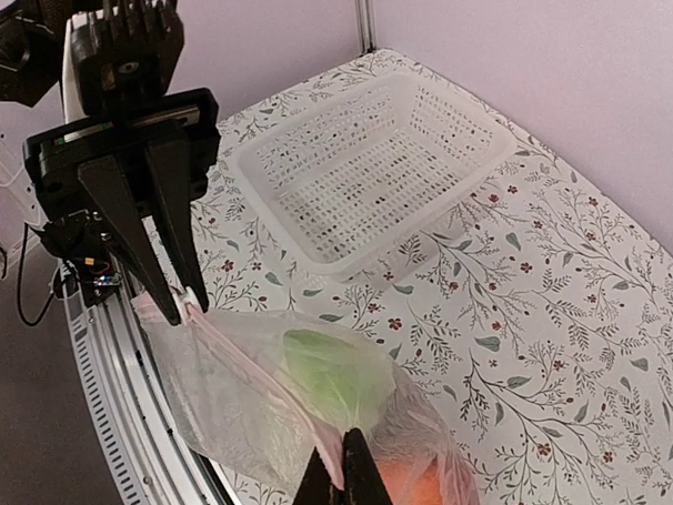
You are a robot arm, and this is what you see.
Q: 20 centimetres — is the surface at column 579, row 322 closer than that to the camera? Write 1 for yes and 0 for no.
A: 0
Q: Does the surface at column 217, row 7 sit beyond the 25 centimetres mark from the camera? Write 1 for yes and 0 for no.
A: 1
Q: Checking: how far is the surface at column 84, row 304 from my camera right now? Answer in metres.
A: about 0.531 metres
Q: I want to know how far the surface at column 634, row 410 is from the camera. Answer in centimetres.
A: about 34.6 centimetres
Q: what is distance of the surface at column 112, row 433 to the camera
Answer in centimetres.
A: about 41.6 centimetres
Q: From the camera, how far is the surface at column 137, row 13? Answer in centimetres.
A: about 8.4 centimetres
